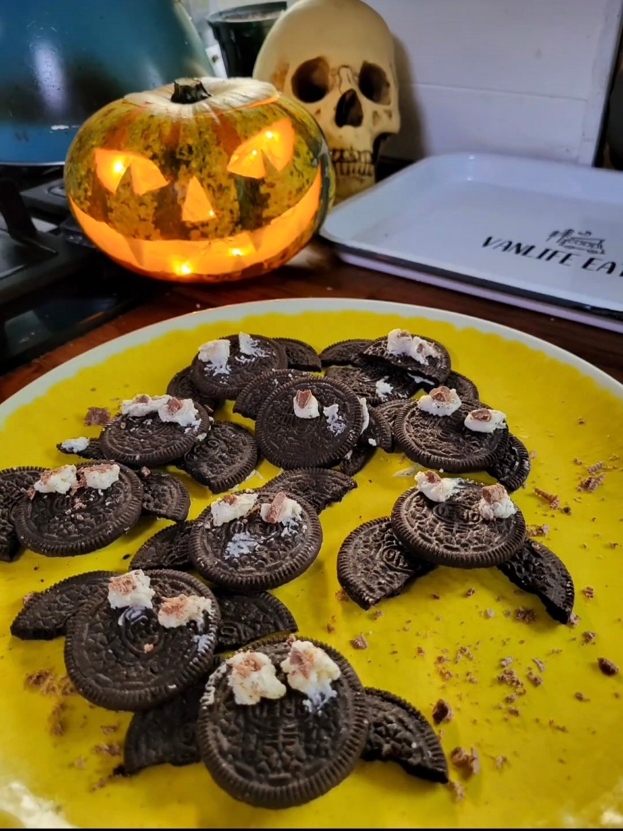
the oreo cookie @ (281, 736) camera range (cm):
28.1
the spot at (581, 618) depth estimate (cm):
30.9
range to the spot at (401, 562) (cm):
32.3
camera-to-spot at (160, 187) distance (cm):
40.7
